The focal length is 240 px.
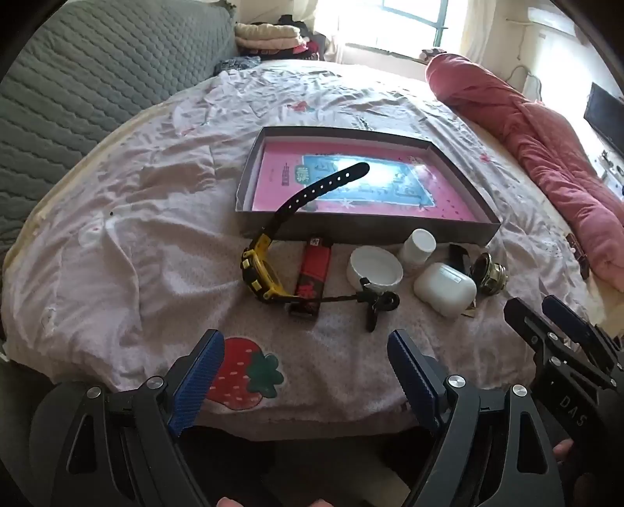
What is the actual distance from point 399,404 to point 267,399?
0.313 feet

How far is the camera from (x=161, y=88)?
598mm

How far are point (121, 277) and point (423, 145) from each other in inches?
19.49

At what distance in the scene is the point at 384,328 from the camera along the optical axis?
177 millimetres

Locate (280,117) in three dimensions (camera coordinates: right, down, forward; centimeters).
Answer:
(-6.6, -36.5, 50.4)

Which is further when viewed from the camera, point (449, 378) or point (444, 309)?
point (444, 309)

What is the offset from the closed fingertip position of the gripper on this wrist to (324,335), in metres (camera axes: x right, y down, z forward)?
(0.013, 0.016, 0.046)

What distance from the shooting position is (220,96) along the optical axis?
0.664 m

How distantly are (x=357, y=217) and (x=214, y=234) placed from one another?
0.470 ft

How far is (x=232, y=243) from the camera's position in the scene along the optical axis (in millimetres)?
223

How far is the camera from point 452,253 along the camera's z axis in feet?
0.724

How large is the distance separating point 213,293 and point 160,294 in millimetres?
63

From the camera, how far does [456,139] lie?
44.9 cm

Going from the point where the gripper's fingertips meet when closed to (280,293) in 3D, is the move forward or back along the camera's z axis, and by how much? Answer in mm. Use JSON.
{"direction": "forward", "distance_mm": 49}

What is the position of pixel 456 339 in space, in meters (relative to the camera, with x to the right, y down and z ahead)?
(0.119, 0.058, 0.162)

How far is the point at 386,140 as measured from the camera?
1.180ft

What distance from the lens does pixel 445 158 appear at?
32.4 centimetres

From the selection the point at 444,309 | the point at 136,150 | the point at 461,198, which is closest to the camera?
the point at 444,309

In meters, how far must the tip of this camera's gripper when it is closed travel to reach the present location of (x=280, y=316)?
0.059

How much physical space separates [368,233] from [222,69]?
1.511 meters

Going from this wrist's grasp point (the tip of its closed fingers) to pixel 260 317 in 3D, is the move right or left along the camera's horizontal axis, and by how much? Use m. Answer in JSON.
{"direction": "left", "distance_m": 0.037}

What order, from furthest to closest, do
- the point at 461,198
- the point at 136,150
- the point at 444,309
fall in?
the point at 136,150 > the point at 461,198 > the point at 444,309

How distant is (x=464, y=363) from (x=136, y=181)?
51.0cm

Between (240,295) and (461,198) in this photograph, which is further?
(461,198)

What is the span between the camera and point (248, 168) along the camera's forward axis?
27.4 cm

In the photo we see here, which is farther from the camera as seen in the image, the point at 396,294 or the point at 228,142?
the point at 228,142

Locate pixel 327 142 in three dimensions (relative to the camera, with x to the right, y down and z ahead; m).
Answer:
(0.033, -0.209, 0.365)
